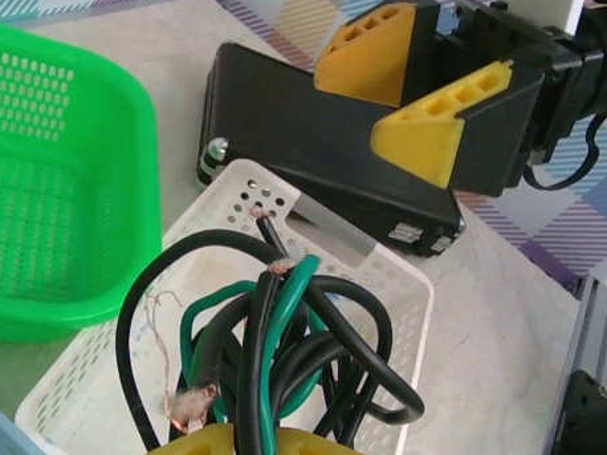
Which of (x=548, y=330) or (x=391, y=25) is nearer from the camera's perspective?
(x=391, y=25)

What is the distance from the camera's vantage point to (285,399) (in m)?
0.10

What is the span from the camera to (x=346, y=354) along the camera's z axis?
0.360 ft

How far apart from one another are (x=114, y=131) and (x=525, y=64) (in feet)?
1.07

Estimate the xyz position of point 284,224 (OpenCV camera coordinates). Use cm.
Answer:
(-1.8, -0.2, 47.6)

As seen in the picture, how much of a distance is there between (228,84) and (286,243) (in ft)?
0.64

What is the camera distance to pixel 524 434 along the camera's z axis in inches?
20.55

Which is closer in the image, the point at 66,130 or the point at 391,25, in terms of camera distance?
the point at 391,25

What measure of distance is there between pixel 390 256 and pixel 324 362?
368 mm

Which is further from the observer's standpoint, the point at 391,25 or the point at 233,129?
the point at 233,129

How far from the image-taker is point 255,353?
0.268 feet

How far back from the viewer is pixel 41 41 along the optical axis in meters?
0.41

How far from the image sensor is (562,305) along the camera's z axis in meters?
0.70

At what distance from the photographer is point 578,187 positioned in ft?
2.47

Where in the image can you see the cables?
(278, 338)

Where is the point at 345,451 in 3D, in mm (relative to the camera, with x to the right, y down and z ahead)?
(6, 34, 78)

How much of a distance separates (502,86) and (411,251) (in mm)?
387

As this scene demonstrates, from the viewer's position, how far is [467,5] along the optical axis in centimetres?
29.0
